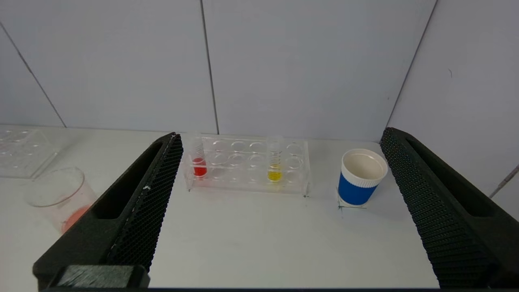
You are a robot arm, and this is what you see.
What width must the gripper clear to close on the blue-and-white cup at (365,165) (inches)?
Width-wise, the blue-and-white cup at (365,165) comes in at 2.6 inches.

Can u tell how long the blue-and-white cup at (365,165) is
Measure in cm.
The longest visible dimension of the blue-and-white cup at (365,165) is 10.3 centimetres.

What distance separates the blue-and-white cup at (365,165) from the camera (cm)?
From the lens, the blue-and-white cup at (365,165) is about 48.0 centimetres away.

